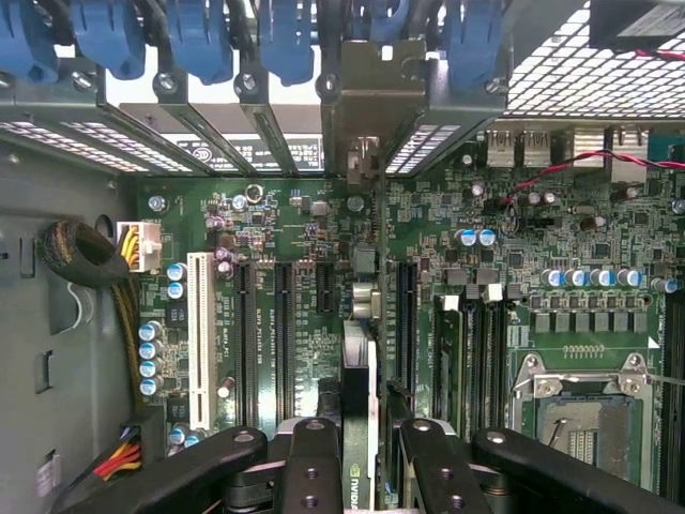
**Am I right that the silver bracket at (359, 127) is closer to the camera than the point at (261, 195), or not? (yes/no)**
Yes

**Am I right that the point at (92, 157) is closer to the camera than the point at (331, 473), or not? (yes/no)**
No

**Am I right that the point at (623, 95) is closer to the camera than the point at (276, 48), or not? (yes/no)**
No

